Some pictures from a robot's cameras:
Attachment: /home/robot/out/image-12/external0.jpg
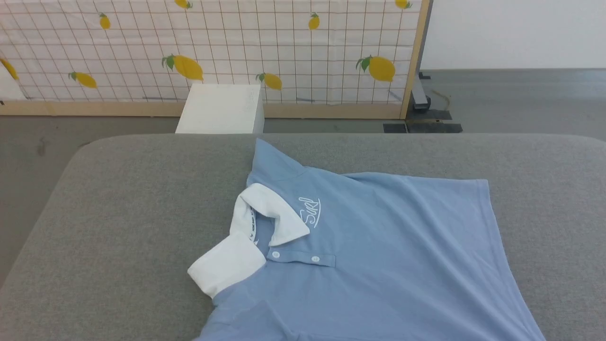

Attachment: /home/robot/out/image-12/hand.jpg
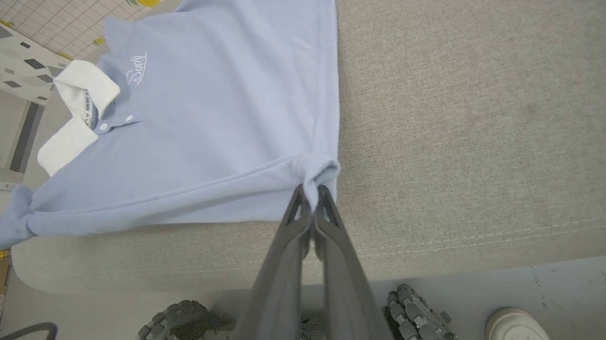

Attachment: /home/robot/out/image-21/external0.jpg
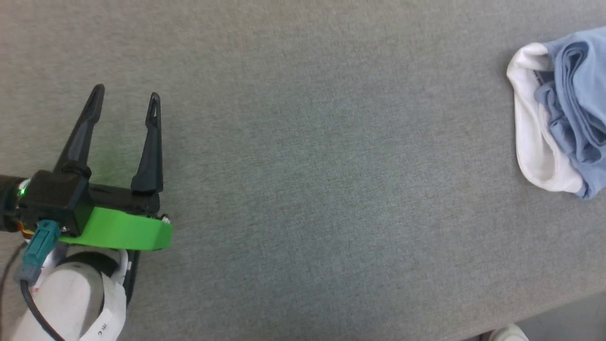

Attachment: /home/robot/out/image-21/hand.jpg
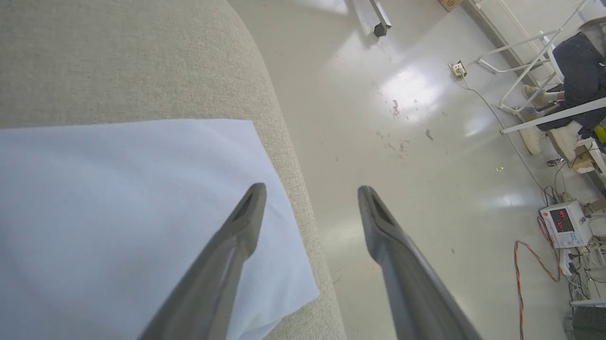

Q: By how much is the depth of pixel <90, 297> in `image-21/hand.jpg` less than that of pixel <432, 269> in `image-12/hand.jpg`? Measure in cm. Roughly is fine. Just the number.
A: 6
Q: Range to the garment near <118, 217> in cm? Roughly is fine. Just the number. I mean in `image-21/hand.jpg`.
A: 13
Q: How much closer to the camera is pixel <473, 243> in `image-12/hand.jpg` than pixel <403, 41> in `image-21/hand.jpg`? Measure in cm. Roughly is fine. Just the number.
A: 110
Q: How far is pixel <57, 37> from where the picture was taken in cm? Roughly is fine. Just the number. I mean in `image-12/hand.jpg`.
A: 95
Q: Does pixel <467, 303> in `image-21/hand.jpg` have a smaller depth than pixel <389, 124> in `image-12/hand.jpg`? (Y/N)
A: N
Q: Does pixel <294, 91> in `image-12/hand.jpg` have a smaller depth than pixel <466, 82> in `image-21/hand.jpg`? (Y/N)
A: Y
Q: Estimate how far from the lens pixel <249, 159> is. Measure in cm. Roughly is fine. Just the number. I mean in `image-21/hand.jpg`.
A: 19
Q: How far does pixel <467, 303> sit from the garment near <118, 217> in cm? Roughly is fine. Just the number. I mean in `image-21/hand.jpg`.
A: 104
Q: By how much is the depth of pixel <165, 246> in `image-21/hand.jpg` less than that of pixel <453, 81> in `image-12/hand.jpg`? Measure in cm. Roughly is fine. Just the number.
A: 4
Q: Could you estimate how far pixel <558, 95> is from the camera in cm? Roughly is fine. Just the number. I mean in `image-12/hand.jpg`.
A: 15
